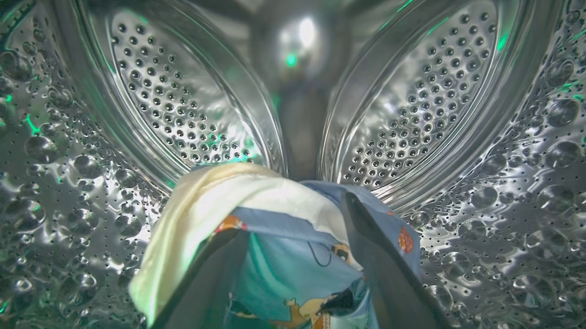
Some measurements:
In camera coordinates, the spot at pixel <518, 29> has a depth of 0.196 metres.
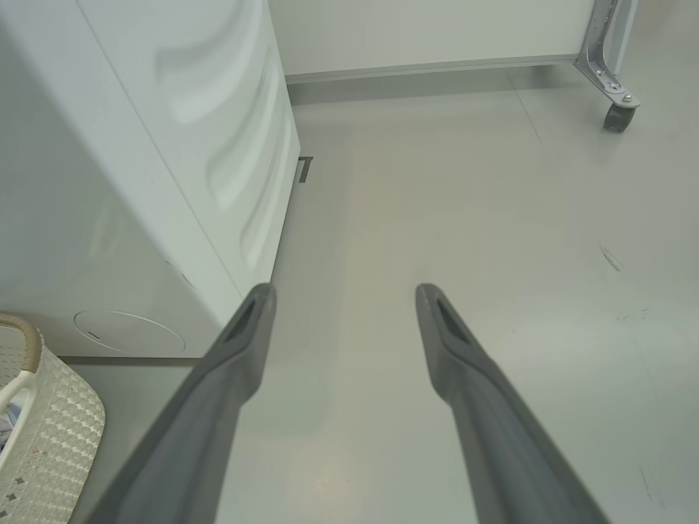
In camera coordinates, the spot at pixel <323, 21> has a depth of 0.743 metres.
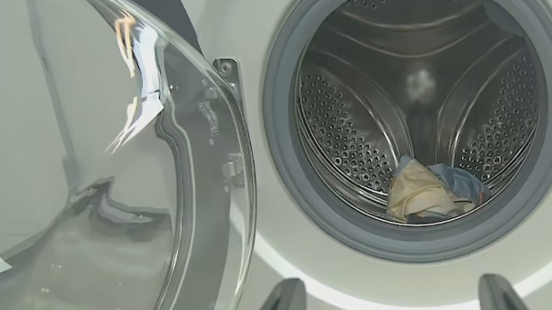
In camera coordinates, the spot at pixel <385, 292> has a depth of 0.512 metres.
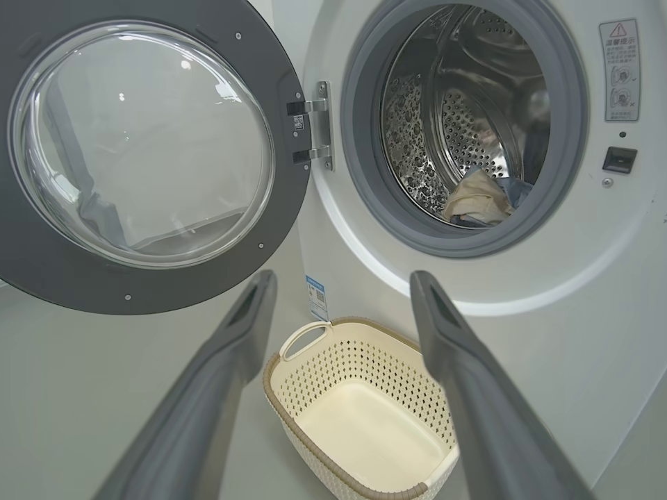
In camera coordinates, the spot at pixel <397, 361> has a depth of 0.578 metres.
